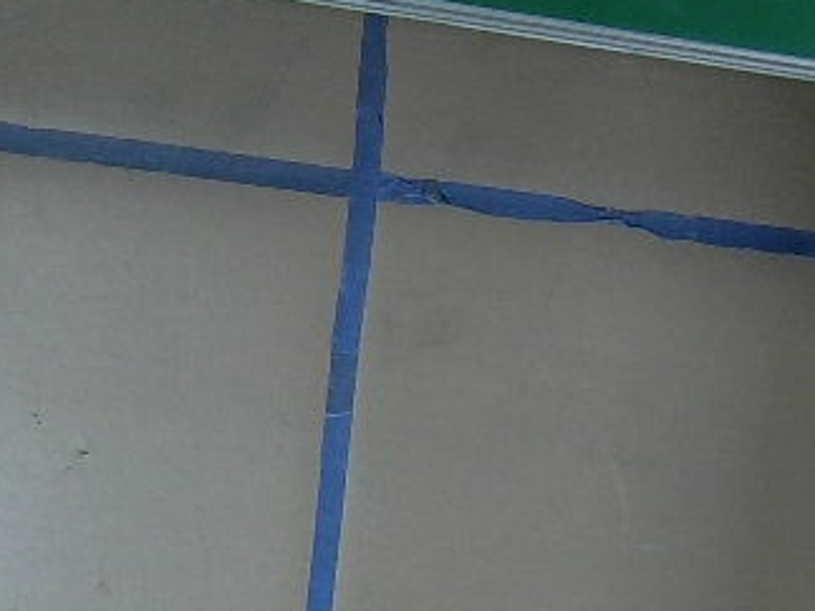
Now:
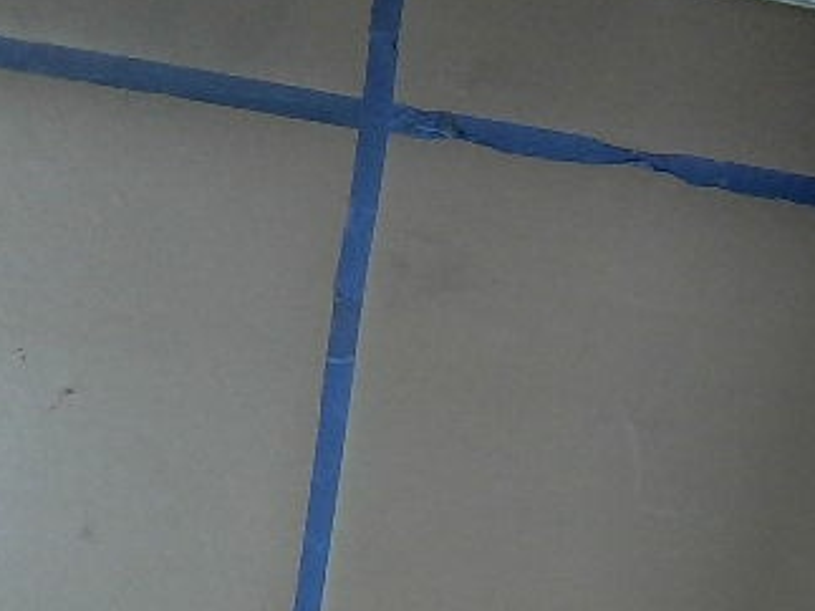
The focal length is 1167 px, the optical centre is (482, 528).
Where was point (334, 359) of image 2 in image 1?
[332, 413]
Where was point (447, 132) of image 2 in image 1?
[432, 198]
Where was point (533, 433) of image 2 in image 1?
[524, 476]
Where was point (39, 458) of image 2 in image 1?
[55, 516]
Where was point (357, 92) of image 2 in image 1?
[347, 164]
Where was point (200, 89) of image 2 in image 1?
[200, 166]
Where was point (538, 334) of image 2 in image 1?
[525, 383]
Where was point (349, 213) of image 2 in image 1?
[342, 276]
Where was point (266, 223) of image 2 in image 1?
[264, 288]
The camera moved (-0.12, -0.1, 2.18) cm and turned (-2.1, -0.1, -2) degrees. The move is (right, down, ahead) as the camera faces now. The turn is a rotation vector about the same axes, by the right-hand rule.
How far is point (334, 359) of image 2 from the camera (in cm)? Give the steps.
Match in image 1: (332, 413)
Lens distortion: small
Corrected for the turn = (332, 413) rotated by (2.1, 0.1, 2) degrees = (338, 365)
Disparity in y = 365 - 359 = 6 px, too small to triangulate
Estimated depth ≈ 42.2 cm
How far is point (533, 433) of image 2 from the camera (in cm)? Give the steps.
Match in image 1: (524, 476)
Lens distortion: small
Corrected for the turn = (524, 476) rotated by (2.1, 0.1, 2) degrees = (529, 435)
Disparity in x = 529 - 533 = -4 px, too small to triangulate
Estimated depth ≈ 43.5 cm
